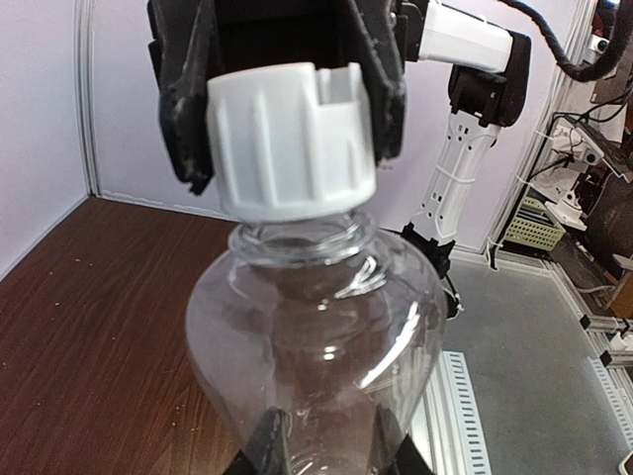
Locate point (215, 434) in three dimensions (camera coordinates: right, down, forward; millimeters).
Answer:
(-128, 218, 333)

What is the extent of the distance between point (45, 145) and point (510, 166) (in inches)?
39.72

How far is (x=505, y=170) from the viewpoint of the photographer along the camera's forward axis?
650 millimetres

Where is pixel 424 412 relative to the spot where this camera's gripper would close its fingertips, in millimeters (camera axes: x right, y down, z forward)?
(135, 171, 310)

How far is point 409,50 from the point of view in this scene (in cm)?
21.2

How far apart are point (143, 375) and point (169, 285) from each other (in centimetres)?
17.6

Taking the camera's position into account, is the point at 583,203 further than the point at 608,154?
Yes

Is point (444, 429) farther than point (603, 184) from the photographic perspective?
No

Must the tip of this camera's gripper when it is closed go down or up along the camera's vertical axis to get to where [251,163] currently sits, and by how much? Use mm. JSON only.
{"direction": "up", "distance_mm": 67}

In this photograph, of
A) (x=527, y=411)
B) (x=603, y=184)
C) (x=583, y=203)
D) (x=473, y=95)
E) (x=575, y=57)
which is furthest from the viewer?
(x=583, y=203)

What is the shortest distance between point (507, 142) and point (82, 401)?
0.865 meters

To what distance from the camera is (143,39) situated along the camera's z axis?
52.3cm

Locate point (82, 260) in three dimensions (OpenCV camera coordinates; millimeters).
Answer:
(-448, 24, 504)

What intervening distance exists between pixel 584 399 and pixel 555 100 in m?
0.591

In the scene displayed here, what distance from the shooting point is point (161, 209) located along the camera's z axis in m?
0.685

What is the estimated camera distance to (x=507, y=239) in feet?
2.824

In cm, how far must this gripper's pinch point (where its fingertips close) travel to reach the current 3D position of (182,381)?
36.1

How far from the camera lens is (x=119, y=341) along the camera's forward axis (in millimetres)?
400

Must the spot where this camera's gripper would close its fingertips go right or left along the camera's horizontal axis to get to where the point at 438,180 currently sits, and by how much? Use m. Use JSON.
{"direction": "right", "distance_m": 0.159}

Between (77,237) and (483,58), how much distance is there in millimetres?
745

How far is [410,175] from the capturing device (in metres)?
0.691

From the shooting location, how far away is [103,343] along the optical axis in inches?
15.30

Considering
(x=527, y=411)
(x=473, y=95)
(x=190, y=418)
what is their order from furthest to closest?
(x=527, y=411)
(x=473, y=95)
(x=190, y=418)

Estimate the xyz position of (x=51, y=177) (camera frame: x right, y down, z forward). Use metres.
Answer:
(-0.600, -0.154, 0.551)

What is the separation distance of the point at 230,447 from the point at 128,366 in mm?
178

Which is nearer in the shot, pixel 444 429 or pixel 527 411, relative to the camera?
pixel 444 429

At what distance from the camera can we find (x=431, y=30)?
0.229m
